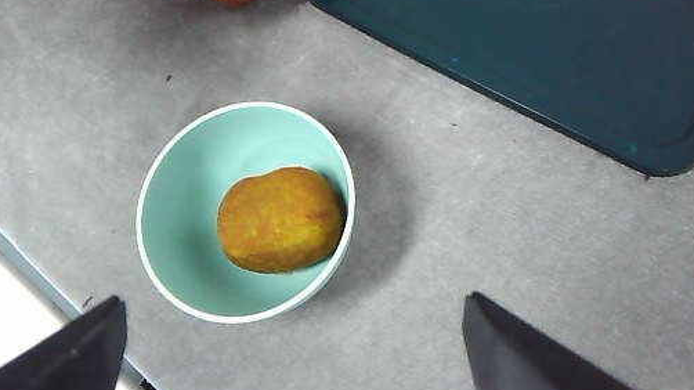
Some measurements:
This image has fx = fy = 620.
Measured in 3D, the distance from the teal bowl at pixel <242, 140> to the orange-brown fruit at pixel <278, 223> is 2.7 inches.
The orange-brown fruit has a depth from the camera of 12.8 inches.
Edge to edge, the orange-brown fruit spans 2.7 inches.
